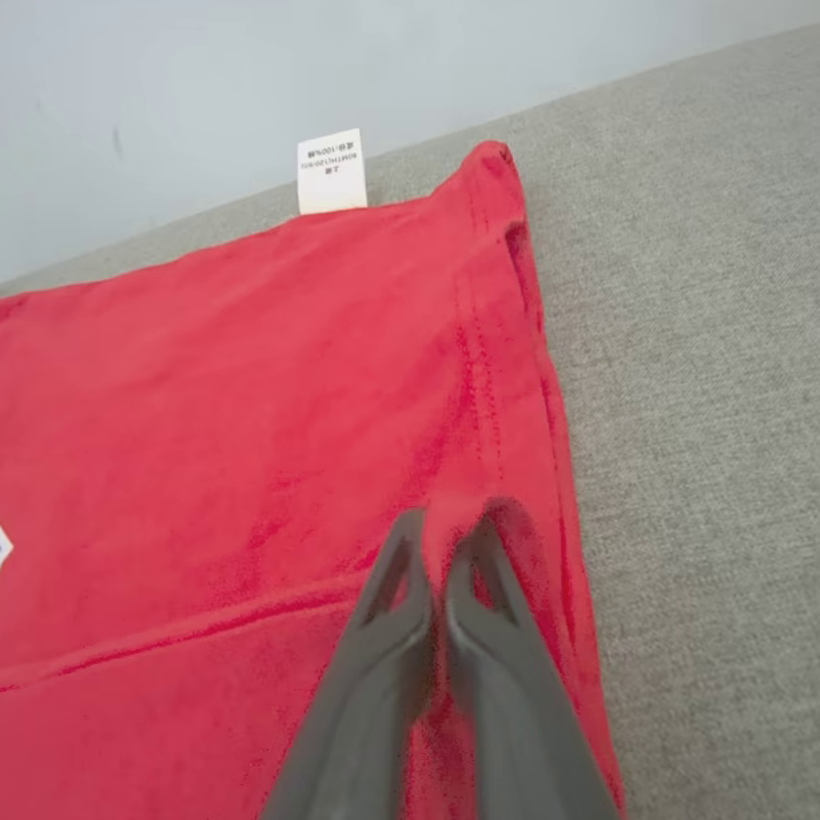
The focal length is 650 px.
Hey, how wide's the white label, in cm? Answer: 2.5
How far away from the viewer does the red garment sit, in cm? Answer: 18.2
